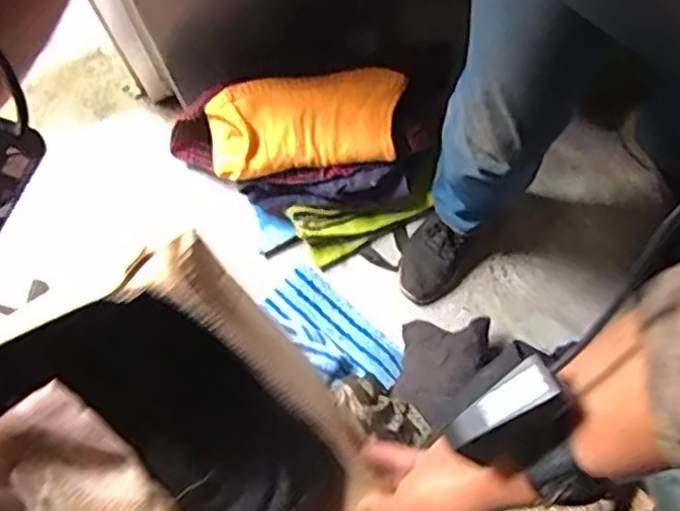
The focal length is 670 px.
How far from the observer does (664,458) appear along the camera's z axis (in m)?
0.331

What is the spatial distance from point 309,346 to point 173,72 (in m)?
0.468

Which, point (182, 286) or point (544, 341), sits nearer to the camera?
point (182, 286)

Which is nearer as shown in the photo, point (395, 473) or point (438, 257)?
point (395, 473)

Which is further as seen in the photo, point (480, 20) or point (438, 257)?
point (438, 257)

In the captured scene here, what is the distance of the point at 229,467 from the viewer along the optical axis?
0.505 metres

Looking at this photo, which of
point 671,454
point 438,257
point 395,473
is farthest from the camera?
point 438,257

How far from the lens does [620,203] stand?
1203 mm

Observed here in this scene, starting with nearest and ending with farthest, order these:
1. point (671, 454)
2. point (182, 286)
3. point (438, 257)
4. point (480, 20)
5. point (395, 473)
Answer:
point (671, 454), point (182, 286), point (395, 473), point (480, 20), point (438, 257)

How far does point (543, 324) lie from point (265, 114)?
1.870ft

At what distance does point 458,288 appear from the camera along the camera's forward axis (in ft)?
3.751

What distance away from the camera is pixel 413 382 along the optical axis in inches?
39.90

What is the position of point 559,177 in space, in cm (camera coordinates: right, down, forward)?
(37.7, -13.1, 117.8)

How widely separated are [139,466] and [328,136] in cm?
71.4

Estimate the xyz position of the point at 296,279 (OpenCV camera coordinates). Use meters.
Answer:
(-0.074, 0.042, 1.138)

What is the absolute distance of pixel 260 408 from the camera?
52.8 centimetres

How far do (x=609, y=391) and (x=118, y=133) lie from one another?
1100 mm

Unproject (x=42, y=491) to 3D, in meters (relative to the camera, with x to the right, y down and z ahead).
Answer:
(-0.202, 0.161, 0.441)

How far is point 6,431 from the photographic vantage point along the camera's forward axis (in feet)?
1.431

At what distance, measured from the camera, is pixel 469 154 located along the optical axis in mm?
812

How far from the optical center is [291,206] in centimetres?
111.5

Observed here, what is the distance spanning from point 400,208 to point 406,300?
15.6cm

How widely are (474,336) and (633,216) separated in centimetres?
38.7
